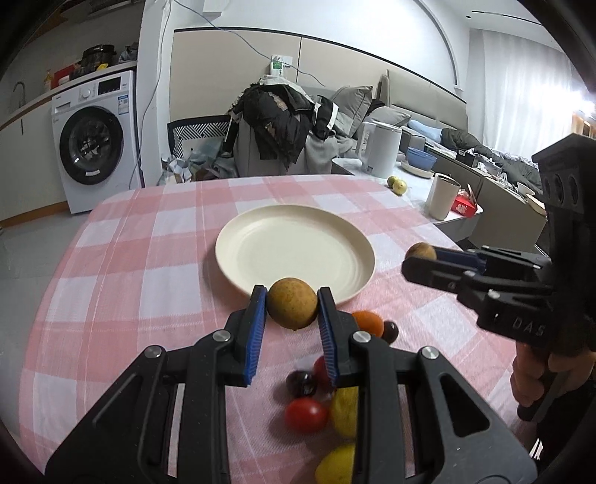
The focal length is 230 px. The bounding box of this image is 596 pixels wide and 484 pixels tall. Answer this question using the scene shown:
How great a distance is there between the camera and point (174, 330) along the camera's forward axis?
0.189 metres

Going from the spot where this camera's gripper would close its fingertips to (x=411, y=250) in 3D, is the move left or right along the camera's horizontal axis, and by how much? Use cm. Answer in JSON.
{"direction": "right", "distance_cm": 8.8}

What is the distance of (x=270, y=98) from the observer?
1024 mm

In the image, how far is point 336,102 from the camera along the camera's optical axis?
4.858ft

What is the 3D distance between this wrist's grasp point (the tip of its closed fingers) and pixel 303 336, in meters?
0.099

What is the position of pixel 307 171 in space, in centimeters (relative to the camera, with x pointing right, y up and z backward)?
(9.1, 36.2, -129.2)

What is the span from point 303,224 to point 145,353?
12.02 inches

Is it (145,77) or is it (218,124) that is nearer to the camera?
(145,77)

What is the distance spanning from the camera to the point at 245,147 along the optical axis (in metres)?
1.219

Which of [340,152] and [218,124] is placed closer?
[340,152]

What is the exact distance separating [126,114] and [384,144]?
131.6 cm

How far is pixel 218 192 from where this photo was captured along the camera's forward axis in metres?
0.435

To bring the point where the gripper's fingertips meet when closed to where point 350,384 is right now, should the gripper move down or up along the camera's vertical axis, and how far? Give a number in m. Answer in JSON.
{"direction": "down", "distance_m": 0.019}

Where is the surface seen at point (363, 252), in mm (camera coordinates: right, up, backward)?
(96, -25, -296)

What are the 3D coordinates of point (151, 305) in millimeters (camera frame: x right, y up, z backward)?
(-152, -78, -207)

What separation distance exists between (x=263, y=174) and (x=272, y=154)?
0.452ft

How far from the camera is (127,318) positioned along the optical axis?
0.608 ft

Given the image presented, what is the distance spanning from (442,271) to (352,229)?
207mm

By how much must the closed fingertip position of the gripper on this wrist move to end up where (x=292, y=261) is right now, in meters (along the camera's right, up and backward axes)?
(0.002, 0.000, -0.157)

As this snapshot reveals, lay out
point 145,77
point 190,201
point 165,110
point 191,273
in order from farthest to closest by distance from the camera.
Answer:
1. point 165,110
2. point 145,77
3. point 190,201
4. point 191,273

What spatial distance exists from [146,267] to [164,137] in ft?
4.659

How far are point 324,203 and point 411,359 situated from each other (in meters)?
0.381

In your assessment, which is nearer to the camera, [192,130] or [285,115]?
[285,115]

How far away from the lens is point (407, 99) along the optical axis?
193.1 cm

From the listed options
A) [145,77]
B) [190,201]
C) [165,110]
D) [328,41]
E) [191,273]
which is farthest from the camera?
[328,41]

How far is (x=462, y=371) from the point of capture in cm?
16.1

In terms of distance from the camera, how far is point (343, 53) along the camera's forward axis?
1.573m
